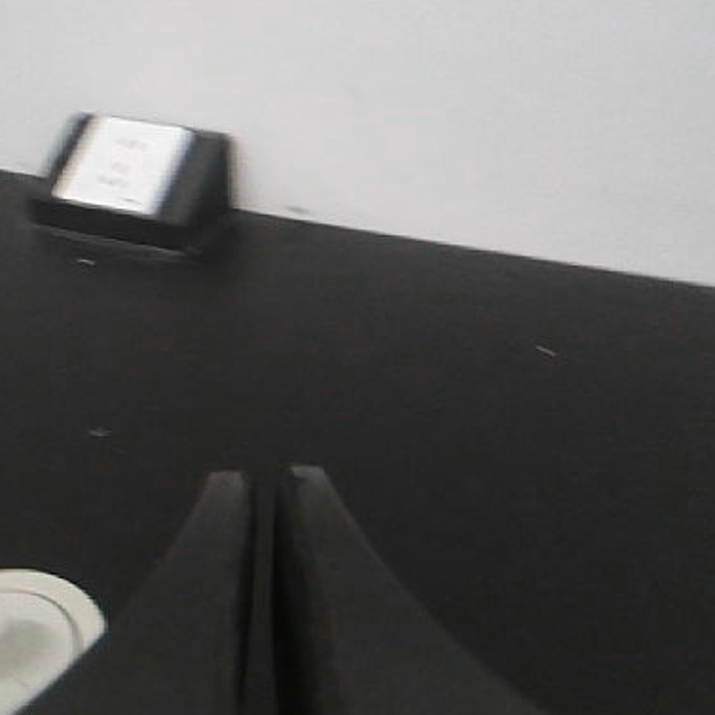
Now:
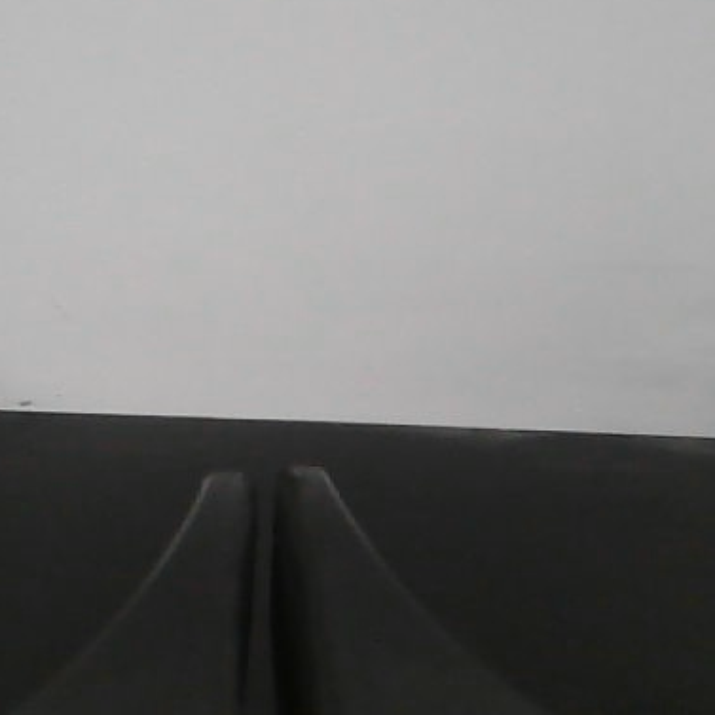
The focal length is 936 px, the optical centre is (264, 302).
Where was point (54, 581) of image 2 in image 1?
[313, 446]
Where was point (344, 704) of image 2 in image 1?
on the gripper
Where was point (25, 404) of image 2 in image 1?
[296, 211]
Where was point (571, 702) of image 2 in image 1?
out of view
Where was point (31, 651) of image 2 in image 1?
hidden
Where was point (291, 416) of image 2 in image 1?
[639, 271]
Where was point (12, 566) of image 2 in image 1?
[264, 416]
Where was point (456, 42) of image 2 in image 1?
out of view
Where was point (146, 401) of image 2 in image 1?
[446, 227]
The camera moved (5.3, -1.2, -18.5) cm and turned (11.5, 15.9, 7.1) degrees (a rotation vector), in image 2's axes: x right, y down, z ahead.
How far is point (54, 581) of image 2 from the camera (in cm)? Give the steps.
Same point in image 1: (313, 446)
Lens distortion: small
Without the rotation = (313, 446) rotated by (-11.5, -15.9, -7.1) degrees = (76, 663)
Shift in y = 663 - 581 = 82 px
Pixels from centre = 663 - 302 = 361 px
Depth = (focal length × move down - pixels from centre × move ahead) / shift = (936 × (-1.2) - 361 × (-18.5)) / 82 = (-1123.2 - (-6678.5)) / 82 = 5555.3 / 82 = 67.7 cm
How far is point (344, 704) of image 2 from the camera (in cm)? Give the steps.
Same point in image 1: it moves with the camera, so can't triangulate
Depth ≈ 7.0 cm
